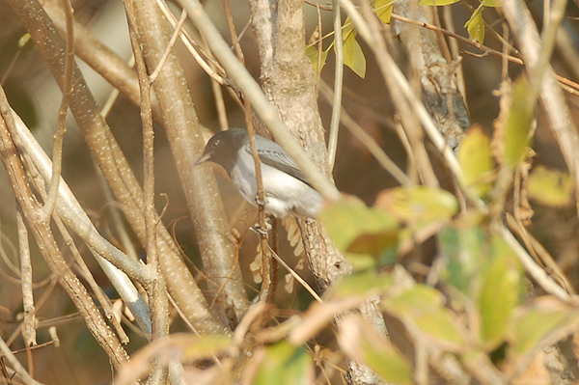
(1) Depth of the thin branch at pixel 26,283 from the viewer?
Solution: About 0.711 m from the camera.
